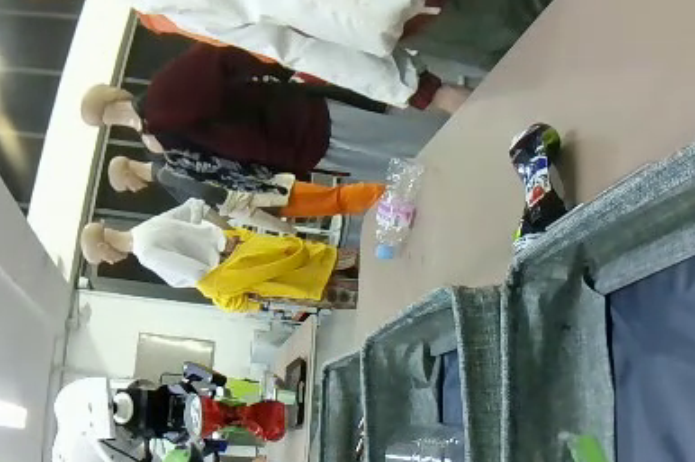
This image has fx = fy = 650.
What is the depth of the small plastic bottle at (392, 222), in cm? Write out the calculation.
Physical size ≈ 16.5 cm
Opposite edges: (384, 257), (408, 161)
Apparent size = √((408 − 384)² + (257 − 161)²) = 99 px
Distance from the camera = focal length × physical size ÷ apparent size = 650 × 16.5 ÷ 99 = 108.3 cm
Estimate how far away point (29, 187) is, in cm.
547.3
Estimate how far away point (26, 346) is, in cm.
439.7
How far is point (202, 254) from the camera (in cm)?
270.0
